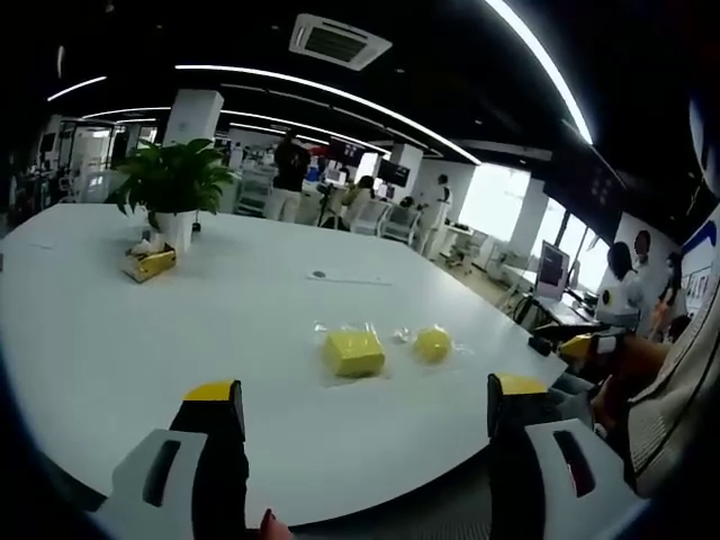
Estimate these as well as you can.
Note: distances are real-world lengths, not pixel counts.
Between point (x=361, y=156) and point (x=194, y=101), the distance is 402 cm.
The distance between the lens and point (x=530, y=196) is 406 cm.
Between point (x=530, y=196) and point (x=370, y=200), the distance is 377 cm.
